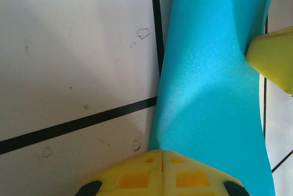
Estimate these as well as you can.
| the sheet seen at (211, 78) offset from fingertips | right 0.029 m; up 0.030 m; forward 0.031 m |
